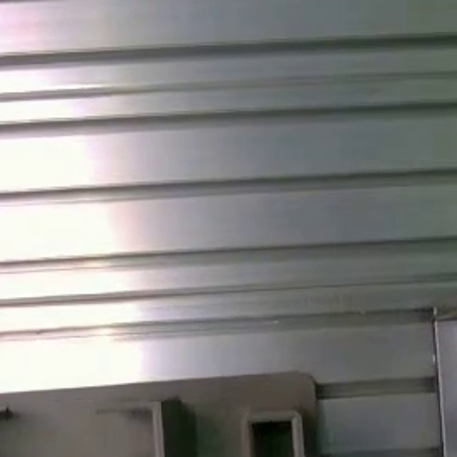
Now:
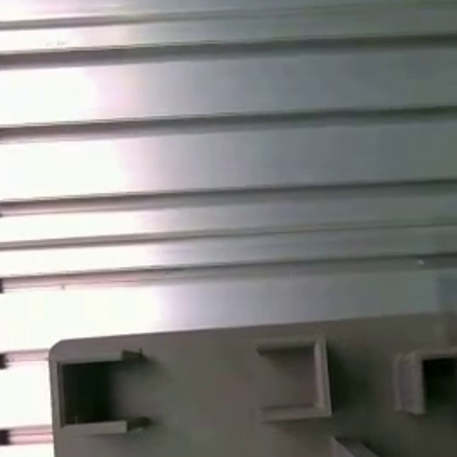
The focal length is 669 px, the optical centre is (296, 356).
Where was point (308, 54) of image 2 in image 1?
[168, 129]
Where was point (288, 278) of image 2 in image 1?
[147, 339]
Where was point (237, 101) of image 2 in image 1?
[101, 174]
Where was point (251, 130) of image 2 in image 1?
[114, 200]
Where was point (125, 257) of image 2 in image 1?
out of view
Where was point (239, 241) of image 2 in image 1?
[102, 304]
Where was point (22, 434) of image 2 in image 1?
out of view
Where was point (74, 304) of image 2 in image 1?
out of view
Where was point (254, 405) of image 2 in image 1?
out of view
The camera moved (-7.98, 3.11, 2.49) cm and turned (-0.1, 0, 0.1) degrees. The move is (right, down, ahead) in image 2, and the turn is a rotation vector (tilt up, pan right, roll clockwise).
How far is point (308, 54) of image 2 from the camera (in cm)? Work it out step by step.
Same point in image 1: (168, 129)
Lens distortion: small
Corrected for the turn = (168, 129) rotated by (0.1, 0, -0.1) degrees = (168, 128)
Parallax in x = 168 - 308 = -140 px
Pixels from centre = 168 - 296 = -128 px
Depth = (focal length * move right - pixels from centre * move ahead) / parallax = (669 * (-7.98) - (-128) * 2.49) / (-140) = (-5338.62 - (-318.72)) / (-140) = -5019.9 / (-140) = 35.9 cm
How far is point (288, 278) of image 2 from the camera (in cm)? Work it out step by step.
Same point in image 1: (147, 339)
Lens distortion: small
Corrected for the turn = (147, 339) rotated by (0.1, 0, -0.1) degrees = (147, 338)
Parallax in x = 147 - 288 = -141 px
Pixels from centre = 147 - 296 = -149 px
Depth = (focal length * move right - pixels from centre * move ahead) / parallax = (669 * (-7.98) - (-149) * 2.49) / (-141) = (-5338.62 - (-371.01)) / (-141) = -4967.61 / (-141) = 35.2 cm
